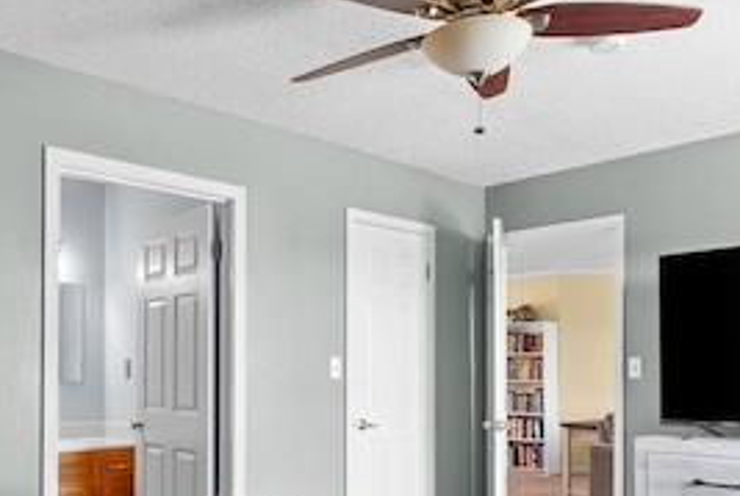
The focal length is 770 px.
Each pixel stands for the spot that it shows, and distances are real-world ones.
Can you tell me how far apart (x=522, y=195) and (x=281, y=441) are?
2.18 m

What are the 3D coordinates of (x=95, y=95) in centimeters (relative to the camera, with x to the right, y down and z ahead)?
(-113, -60, 332)

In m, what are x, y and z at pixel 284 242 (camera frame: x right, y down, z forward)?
(-0.43, 0.00, 3.92)

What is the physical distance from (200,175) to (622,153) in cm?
225

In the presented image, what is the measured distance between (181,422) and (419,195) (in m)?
1.92

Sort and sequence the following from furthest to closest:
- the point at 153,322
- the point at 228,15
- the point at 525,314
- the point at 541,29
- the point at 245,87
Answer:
the point at 525,314 > the point at 153,322 > the point at 245,87 > the point at 228,15 > the point at 541,29

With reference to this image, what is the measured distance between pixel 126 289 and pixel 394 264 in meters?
1.79

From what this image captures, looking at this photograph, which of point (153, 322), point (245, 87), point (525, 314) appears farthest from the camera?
point (525, 314)

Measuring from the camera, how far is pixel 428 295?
463 centimetres

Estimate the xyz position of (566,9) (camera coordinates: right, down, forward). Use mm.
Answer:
(530, -621, 2193)

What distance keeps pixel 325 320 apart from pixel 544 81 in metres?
1.59

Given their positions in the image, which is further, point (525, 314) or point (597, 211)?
point (525, 314)

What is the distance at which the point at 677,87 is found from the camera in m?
3.36

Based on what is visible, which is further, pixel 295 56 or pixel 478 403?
pixel 478 403

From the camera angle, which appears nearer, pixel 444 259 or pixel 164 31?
pixel 164 31

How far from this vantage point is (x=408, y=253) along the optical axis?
456 centimetres

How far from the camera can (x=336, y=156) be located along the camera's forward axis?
4237mm

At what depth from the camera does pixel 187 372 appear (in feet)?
12.4

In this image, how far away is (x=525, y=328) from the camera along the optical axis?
29.3 ft

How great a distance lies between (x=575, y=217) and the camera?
453cm

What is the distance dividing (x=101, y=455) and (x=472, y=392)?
7.34 feet

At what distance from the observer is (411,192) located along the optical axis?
15.2 ft

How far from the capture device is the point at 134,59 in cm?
315
